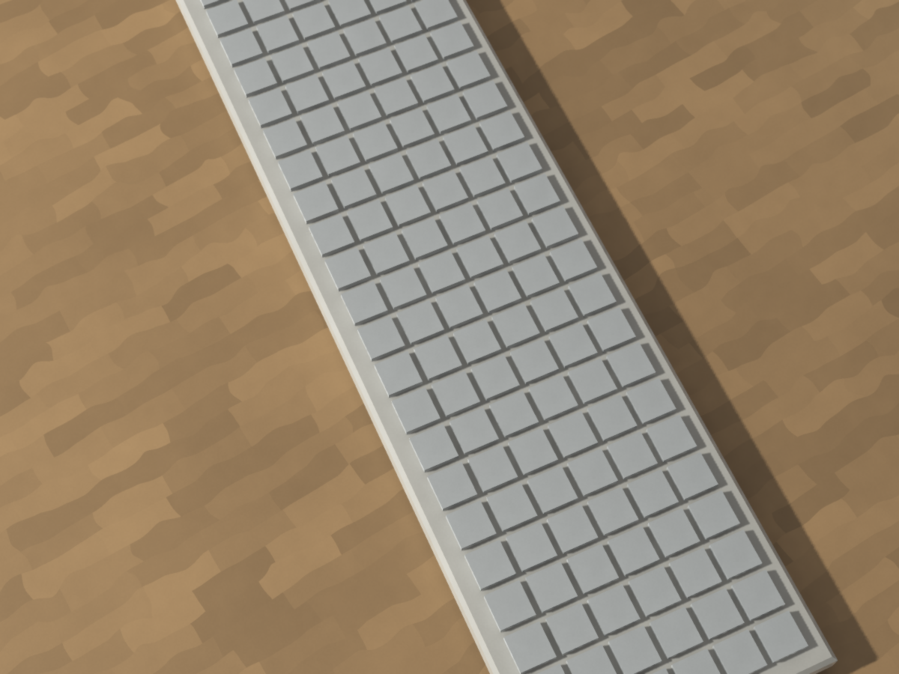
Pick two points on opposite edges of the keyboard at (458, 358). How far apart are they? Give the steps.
Physical size ~ 13.1 cm
Edge pixels: (367, 410), (616, 269)
Size in pixels = sqrt((616 - 367)**2 + (410 - 269)**2) = 286 px
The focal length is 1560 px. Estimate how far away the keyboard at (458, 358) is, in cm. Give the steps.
Depth = focal length * physical size / size in pixels = 1560 * 13.1 / 286 = 71.5 cm
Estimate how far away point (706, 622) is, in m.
0.635
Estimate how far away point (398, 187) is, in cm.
72.4
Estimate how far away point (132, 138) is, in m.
0.752
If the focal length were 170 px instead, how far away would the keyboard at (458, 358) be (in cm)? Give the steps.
Depth = focal length * physical size / size in pixels = 170 * 13.1 / 286 = 7.8 cm
